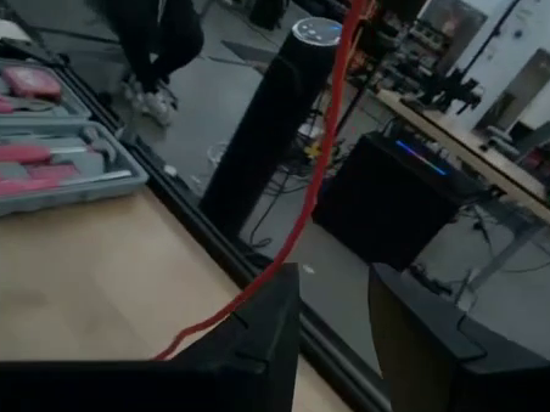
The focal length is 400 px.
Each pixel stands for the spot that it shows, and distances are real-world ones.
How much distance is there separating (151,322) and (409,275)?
2.079m

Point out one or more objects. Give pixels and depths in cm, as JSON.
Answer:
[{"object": "grey tool case", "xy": [3, 135], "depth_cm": 42.6}]

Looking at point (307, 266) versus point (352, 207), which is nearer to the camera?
point (307, 266)

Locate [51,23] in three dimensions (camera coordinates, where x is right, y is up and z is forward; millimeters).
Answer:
(-1450, 1188, 2643)

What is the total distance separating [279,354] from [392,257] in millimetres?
2099

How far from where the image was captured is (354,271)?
2.032 meters

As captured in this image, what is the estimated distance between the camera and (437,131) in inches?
82.72

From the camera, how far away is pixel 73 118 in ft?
1.635

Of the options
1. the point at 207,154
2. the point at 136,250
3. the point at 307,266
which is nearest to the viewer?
the point at 136,250

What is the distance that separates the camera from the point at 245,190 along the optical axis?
1042 mm

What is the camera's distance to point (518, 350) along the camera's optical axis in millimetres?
58

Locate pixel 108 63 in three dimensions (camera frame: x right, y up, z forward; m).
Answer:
(-1.070, 0.920, 2.610)

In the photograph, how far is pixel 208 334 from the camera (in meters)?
0.065

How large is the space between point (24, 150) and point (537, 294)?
353.5 cm

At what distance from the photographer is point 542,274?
3.424 m

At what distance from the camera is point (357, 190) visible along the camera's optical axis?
2.062 metres

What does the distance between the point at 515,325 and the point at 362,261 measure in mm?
1182

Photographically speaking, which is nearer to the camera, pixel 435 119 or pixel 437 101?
pixel 435 119
